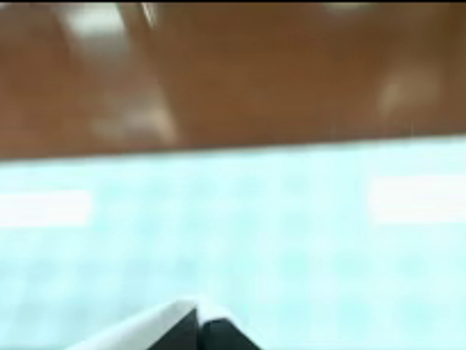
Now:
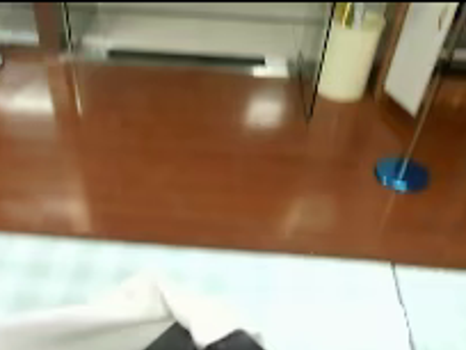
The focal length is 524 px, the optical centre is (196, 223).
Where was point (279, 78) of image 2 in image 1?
out of view
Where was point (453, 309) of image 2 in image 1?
out of view
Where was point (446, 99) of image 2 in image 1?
out of view
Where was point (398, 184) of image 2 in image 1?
out of view
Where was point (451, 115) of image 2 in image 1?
out of view
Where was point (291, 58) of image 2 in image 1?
out of view
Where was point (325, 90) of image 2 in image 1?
out of view
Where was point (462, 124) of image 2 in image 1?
out of view
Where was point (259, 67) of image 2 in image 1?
out of view
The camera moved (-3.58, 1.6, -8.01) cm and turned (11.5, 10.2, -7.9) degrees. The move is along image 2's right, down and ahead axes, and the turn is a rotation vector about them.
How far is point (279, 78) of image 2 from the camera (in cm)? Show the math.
Match in image 1: out of view, so can't triangulate
Depth: about 140.9 cm
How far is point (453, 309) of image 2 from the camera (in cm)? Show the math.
Match in image 1: out of view, so can't triangulate
Depth: about 84.5 cm
